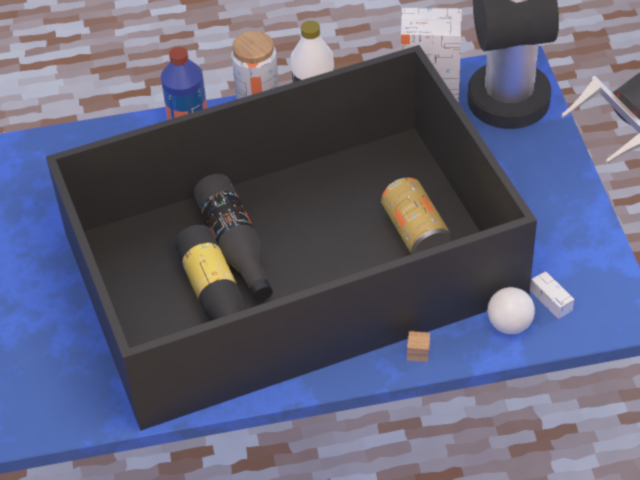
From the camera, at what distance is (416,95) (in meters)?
2.364

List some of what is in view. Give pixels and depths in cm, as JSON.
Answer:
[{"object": "bottle", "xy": [233, 231], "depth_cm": 221.2}, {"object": "can", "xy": [414, 215], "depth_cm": 221.5}]

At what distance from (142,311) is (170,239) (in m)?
0.144

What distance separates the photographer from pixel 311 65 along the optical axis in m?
2.316

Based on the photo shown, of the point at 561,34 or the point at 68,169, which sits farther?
the point at 561,34

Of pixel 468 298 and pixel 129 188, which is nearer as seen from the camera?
pixel 468 298

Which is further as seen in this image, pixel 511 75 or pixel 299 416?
pixel 511 75

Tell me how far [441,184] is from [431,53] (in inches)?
8.22

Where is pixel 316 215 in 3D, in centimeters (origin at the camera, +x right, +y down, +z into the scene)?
(-0.5, -3.8, 230.9)

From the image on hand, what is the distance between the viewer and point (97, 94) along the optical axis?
3.609 metres

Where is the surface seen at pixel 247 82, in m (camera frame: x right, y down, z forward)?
(-0.117, -0.254, 2.395)

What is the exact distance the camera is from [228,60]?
367.0 cm

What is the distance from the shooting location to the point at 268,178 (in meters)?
2.366

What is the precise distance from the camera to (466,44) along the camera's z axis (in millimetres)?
3673

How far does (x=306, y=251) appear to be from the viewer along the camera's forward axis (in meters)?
2.262

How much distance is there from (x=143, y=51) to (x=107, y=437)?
71.41 inches

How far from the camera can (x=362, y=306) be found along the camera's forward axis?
2051mm

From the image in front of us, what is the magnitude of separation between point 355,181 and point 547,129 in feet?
1.088
